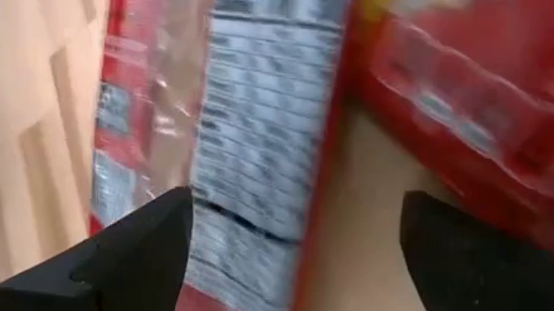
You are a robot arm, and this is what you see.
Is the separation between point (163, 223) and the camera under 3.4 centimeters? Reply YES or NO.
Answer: NO
